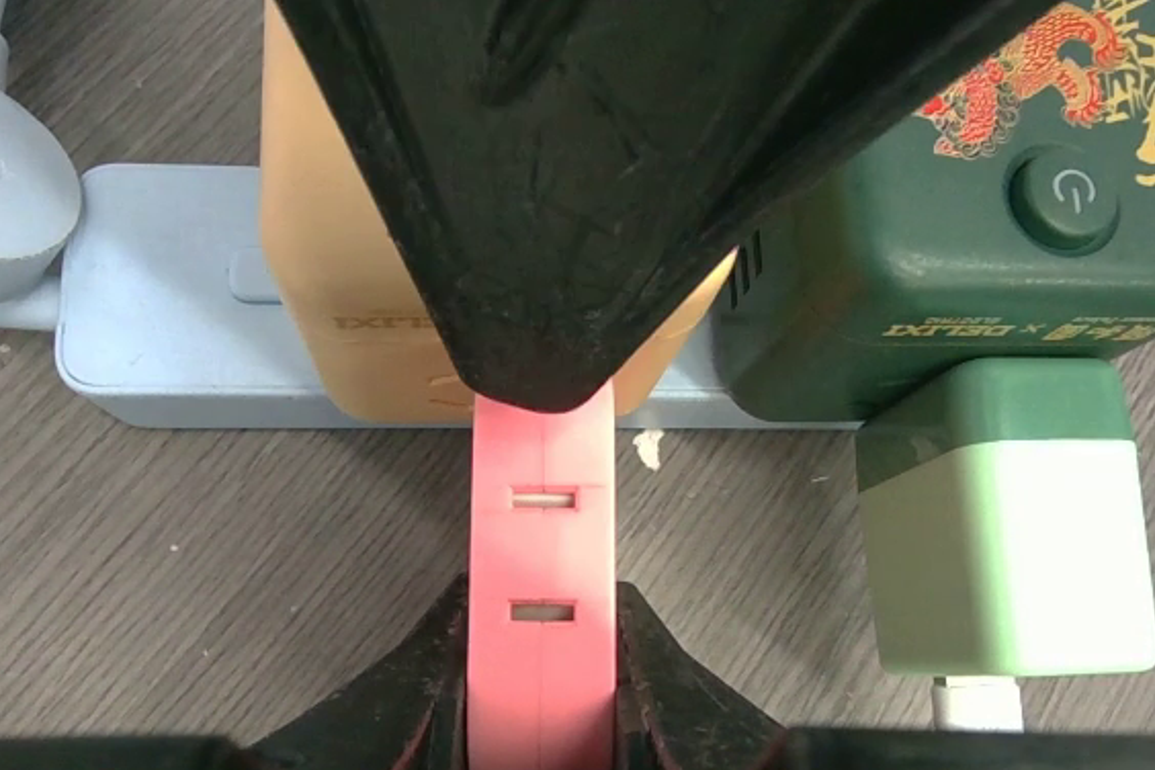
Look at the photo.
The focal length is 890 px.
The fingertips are 28 mm off the table.
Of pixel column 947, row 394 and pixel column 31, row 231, pixel column 31, row 231 is lower.
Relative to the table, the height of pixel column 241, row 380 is 28 mm.
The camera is 177 mm above the table.
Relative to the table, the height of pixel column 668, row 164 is 121 mm.
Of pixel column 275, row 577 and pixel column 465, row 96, pixel column 275, row 577 is lower.
